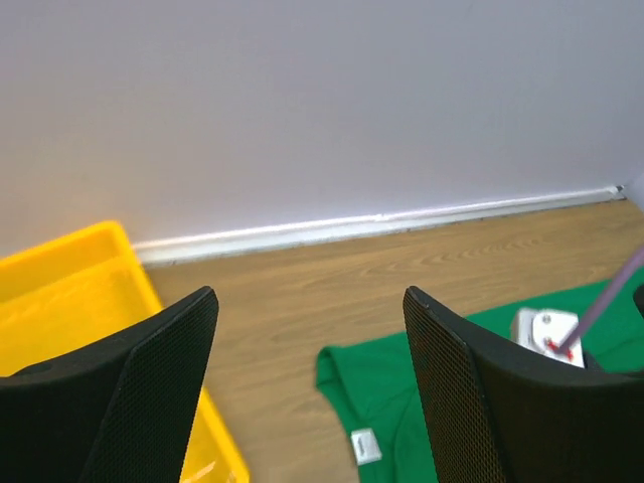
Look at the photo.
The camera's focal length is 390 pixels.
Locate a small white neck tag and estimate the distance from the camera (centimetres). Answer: 364,445, 44.0 cm
